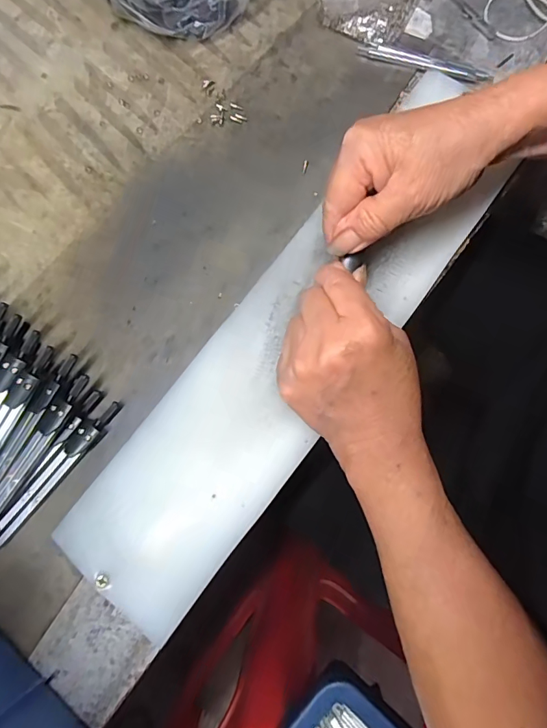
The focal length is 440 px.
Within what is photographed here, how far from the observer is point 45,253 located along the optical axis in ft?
1.05

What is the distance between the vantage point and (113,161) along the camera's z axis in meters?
0.32

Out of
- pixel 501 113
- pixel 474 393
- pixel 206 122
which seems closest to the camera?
pixel 501 113

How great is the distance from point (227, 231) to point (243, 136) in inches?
2.93

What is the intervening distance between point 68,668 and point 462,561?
23.4 centimetres

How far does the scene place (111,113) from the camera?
0.33m

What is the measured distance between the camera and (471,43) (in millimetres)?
300

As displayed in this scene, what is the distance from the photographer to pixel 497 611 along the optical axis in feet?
0.74

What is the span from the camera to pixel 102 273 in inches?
12.34

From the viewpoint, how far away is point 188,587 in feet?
0.89

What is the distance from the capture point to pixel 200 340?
29.6 centimetres

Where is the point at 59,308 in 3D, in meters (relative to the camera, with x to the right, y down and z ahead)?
(-0.147, -0.040, 0.314)

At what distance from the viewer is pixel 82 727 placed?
0.883 feet

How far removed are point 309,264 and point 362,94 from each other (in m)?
0.14

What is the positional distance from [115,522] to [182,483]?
4.5 cm

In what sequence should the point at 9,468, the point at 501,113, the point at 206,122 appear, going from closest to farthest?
1. the point at 501,113
2. the point at 9,468
3. the point at 206,122

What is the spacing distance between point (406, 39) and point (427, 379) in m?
0.30

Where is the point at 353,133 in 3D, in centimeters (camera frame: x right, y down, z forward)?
(4.2, -11.9, 21.3)

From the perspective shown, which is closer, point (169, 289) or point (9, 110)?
point (169, 289)

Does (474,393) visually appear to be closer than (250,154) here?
No

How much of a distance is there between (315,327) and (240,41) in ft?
0.83

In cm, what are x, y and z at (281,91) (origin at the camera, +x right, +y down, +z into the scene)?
(0.6, -20.6, 31.3)
